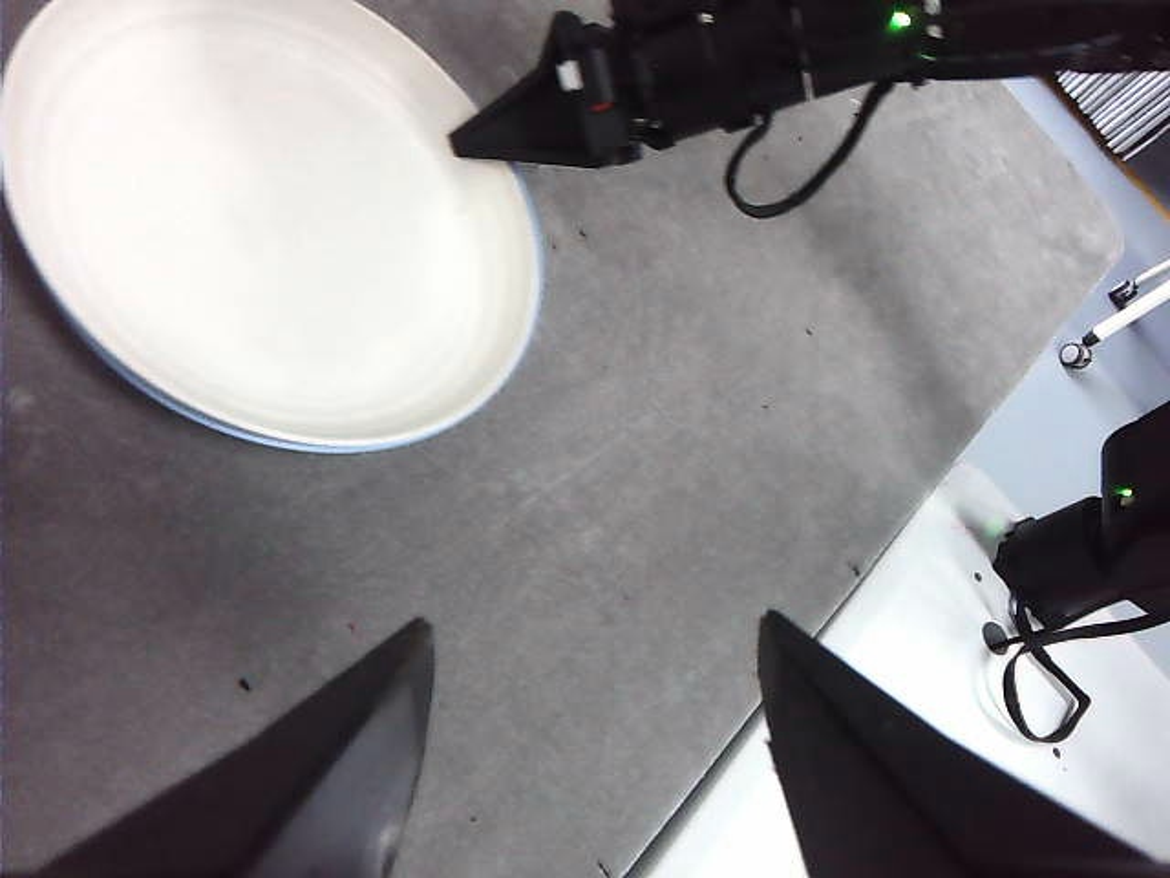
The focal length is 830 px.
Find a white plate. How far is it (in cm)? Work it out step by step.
Location: (249, 214)
Edge pixels: (17, 225), (532, 225)
Apparent span = 532 - 17 = 515 px
Physical span: about 21.6 cm
Distance = focal length * physical span / apparent span = 830 * 21.6 / 515 = 34.8 cm
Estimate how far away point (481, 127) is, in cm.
39.6
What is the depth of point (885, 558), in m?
0.490
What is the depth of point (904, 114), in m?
0.735
